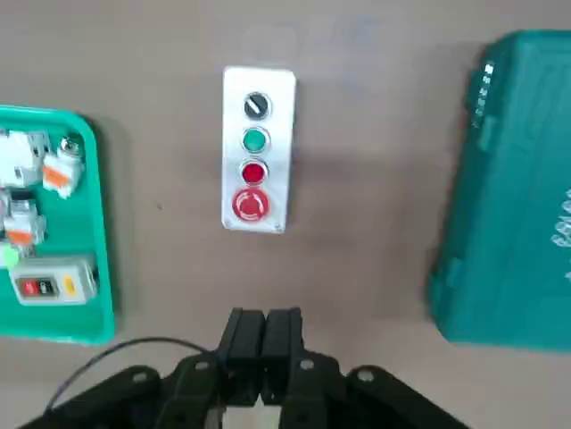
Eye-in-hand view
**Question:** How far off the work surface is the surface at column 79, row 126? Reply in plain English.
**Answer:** Its height is 0.027 metres.

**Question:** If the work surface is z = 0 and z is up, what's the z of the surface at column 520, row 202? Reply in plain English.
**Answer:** It's 0.072 metres up.

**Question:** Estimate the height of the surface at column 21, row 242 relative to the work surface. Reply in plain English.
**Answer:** It's 0.028 metres up.

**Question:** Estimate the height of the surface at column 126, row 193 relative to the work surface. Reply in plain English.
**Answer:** It's 0.000 metres up.

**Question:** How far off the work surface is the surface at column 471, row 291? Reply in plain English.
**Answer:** It's 0.073 metres up.

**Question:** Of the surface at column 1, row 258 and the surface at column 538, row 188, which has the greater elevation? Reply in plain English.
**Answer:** It's the surface at column 538, row 188.

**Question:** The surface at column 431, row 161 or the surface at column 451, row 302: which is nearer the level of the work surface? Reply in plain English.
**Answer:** The surface at column 431, row 161 is lower.

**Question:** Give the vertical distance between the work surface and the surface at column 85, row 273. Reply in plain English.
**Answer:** It's 0.036 metres up.

